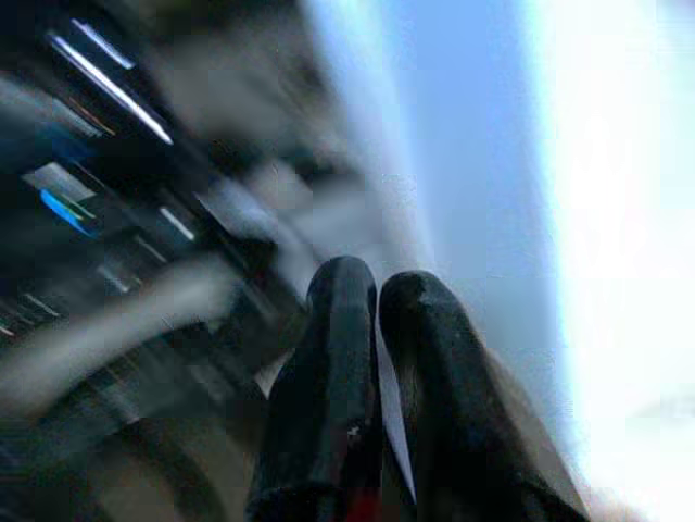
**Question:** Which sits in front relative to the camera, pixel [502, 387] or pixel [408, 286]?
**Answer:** pixel [502, 387]

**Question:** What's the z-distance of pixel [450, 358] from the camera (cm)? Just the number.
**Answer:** 6.5

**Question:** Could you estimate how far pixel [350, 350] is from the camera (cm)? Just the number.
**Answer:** 6.8

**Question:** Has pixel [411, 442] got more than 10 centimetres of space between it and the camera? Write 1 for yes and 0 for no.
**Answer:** 0

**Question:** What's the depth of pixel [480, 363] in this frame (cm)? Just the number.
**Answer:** 6.5

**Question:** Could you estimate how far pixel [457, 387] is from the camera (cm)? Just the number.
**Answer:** 6.2

